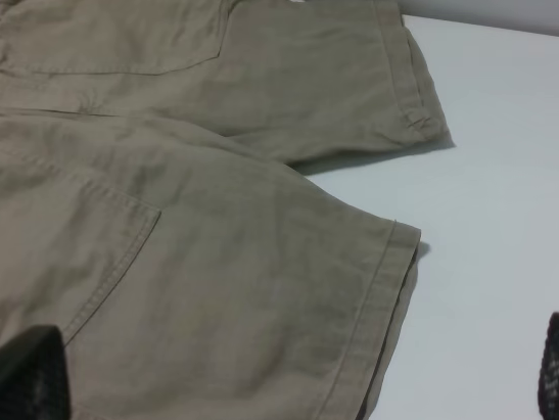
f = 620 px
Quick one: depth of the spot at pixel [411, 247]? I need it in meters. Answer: The camera is 0.445 m from the spot at pixel [411, 247].
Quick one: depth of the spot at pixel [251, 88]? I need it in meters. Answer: The camera is 0.561 m from the spot at pixel [251, 88].
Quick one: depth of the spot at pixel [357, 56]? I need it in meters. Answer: The camera is 0.591 m from the spot at pixel [357, 56].
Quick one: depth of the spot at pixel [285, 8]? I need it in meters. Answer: The camera is 0.646 m from the spot at pixel [285, 8].
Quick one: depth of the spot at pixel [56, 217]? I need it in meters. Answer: The camera is 0.472 m from the spot at pixel [56, 217].
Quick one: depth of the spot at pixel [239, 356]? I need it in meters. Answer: The camera is 0.399 m from the spot at pixel [239, 356].
